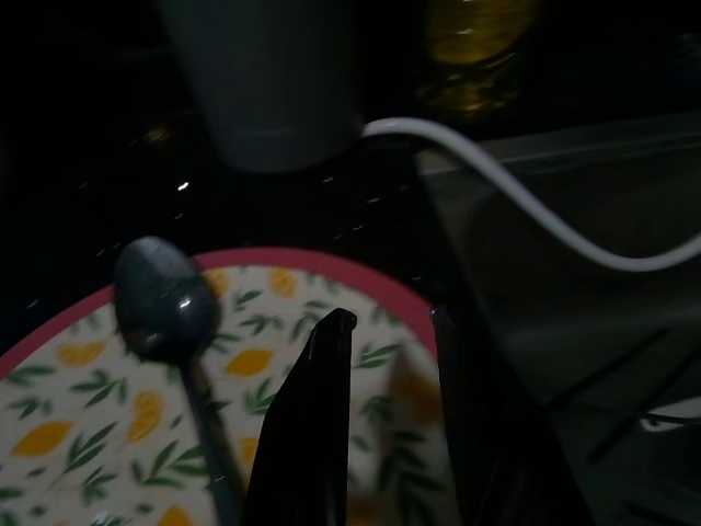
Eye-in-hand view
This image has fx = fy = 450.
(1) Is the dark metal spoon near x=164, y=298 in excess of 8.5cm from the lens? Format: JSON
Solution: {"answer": true}
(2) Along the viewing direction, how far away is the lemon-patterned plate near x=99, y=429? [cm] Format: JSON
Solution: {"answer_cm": 17.3}
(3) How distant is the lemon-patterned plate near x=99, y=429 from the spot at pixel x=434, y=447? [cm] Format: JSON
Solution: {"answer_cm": 12.9}
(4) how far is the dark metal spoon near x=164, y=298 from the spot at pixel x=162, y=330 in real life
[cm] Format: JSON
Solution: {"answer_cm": 1.5}
